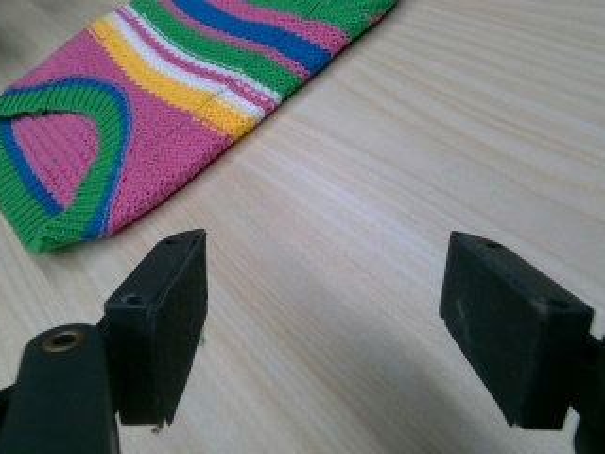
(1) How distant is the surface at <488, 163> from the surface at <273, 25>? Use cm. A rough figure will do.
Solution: approx 13 cm
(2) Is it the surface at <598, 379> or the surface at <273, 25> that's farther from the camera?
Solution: I'd go with the surface at <273, 25>.
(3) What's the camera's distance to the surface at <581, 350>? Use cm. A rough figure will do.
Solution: It's 7 cm away.
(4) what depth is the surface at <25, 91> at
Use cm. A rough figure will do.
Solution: 24 cm from the camera.
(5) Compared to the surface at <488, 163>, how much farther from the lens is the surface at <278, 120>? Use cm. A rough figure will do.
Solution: It's 4 cm farther away.
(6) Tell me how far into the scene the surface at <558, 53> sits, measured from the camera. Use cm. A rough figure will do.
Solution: Roughly 18 cm from the viewpoint.
